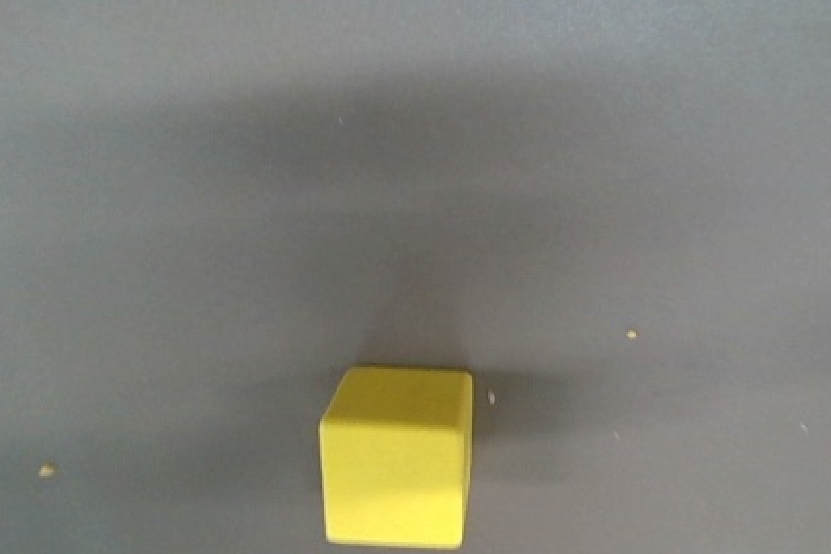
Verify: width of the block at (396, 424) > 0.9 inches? yes
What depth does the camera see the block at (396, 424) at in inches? 10.1
